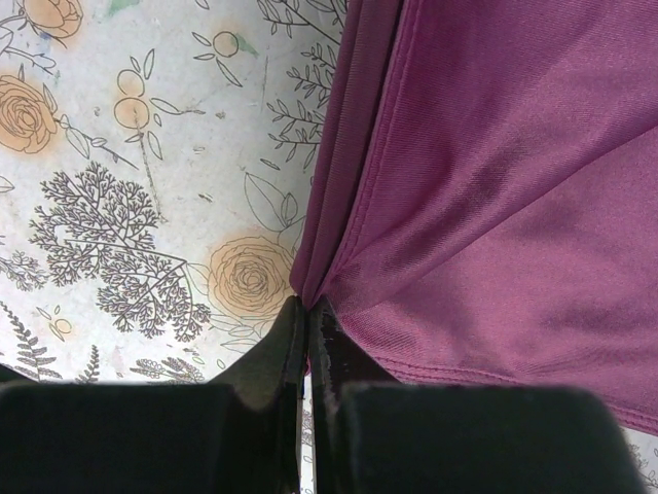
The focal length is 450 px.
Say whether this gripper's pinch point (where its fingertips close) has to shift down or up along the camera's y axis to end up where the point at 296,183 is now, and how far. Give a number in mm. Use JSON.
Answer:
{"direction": "up", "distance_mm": 44}

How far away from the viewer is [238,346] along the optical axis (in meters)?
0.20

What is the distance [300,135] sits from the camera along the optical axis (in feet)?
0.52

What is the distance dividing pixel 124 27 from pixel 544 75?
13.9 centimetres

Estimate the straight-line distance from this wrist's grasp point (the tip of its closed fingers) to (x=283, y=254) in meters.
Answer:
0.04

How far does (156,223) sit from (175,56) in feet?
0.20

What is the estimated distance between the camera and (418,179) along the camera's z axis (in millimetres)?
159

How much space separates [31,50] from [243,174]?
83 mm

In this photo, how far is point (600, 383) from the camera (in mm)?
196

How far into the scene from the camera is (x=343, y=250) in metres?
0.16

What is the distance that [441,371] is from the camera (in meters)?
0.20

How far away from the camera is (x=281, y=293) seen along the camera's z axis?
185 millimetres

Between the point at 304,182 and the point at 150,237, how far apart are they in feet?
0.22

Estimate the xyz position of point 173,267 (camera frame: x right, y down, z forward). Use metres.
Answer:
(-0.064, 0.008, 0.180)

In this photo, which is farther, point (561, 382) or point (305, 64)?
point (561, 382)

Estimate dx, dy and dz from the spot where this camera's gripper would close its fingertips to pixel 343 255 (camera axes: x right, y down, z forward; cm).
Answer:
(1.2, -1.7, 1.0)

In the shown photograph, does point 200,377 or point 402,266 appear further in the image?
point 200,377

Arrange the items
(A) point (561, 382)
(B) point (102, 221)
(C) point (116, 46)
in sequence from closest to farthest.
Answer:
(C) point (116, 46)
(B) point (102, 221)
(A) point (561, 382)

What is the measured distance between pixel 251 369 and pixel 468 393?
0.190 ft

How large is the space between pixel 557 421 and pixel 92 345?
20.7cm

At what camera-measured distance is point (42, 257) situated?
0.18 m

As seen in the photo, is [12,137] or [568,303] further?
[568,303]

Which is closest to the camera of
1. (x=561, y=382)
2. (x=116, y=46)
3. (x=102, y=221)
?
(x=116, y=46)

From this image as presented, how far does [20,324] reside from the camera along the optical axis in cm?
19.1

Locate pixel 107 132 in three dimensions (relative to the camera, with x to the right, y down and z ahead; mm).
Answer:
(-81, -42, 159)

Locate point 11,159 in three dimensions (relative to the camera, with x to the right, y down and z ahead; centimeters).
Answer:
(-12.0, -3.3, 16.2)

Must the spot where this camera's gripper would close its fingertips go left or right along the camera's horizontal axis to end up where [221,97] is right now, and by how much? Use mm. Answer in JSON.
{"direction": "left", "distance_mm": 31}
